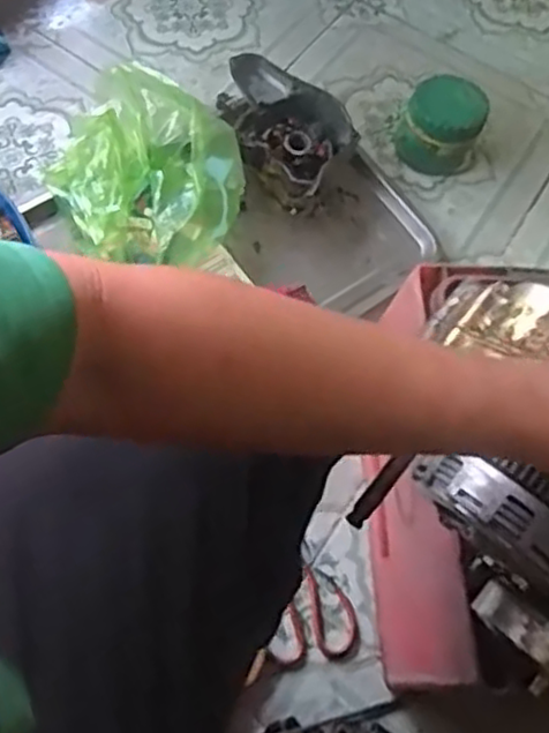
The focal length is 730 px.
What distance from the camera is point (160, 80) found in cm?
84.7

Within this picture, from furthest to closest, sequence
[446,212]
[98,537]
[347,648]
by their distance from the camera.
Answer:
[446,212] → [347,648] → [98,537]

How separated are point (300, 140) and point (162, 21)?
334 mm

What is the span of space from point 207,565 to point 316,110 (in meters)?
0.686

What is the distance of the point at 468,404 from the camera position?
0.363m

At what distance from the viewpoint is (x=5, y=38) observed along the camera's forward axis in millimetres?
976

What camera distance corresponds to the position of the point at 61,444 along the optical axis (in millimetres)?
448

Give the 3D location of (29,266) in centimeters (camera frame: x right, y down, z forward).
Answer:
(-9.9, -4.0, 28.3)

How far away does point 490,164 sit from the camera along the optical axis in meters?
1.039

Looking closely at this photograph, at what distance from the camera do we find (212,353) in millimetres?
317

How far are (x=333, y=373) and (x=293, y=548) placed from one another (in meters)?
0.213

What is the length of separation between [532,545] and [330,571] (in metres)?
0.388

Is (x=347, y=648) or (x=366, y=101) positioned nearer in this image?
(x=347, y=648)

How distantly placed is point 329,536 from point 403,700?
5.98 inches

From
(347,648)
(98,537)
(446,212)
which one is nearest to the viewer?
(98,537)

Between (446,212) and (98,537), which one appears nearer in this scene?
(98,537)

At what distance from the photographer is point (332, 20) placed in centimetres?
109.4

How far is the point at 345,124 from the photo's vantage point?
3.100ft

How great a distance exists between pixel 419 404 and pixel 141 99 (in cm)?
67.4

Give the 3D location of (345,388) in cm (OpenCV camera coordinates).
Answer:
(3.0, 0.7, 34.8)

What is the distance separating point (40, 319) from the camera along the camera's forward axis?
27.6 cm

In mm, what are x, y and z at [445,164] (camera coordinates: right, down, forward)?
(237, -285, 1021)
